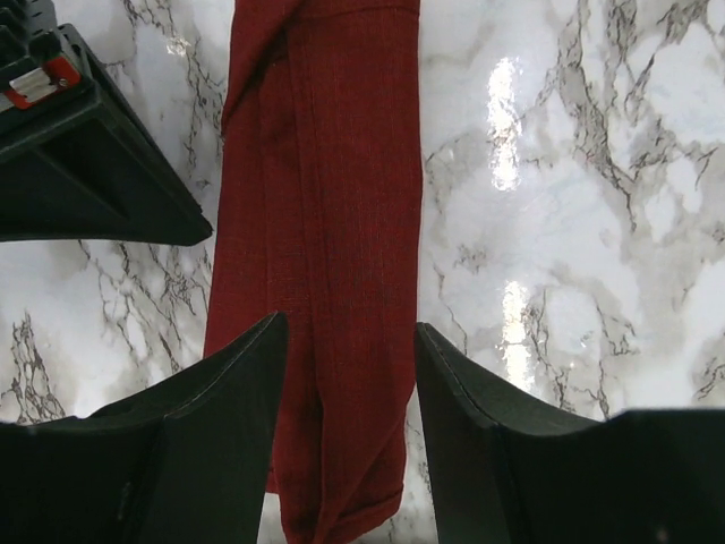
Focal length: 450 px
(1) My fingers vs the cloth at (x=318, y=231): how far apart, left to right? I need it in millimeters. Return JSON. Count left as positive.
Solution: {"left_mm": 14}
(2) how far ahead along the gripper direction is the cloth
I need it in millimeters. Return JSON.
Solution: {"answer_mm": 57}
